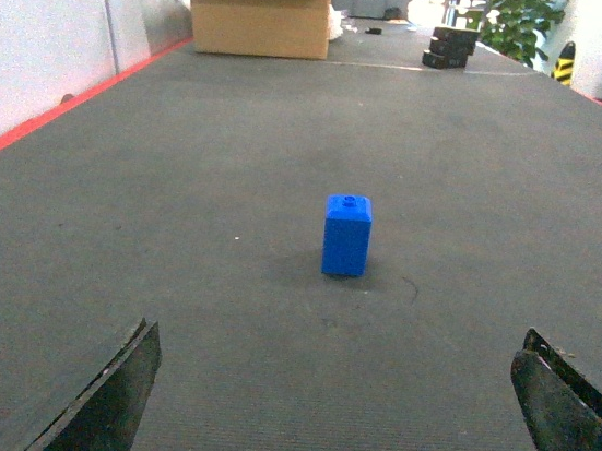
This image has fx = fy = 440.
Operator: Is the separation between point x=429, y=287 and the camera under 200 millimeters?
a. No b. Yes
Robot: a. No
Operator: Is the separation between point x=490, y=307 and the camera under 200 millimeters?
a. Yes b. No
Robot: b. No
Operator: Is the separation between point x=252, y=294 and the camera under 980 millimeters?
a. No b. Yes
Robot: b. Yes
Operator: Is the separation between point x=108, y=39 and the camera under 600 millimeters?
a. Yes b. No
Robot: b. No
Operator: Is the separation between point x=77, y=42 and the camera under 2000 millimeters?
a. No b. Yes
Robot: b. Yes
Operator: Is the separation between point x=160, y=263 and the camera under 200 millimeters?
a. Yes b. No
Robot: b. No
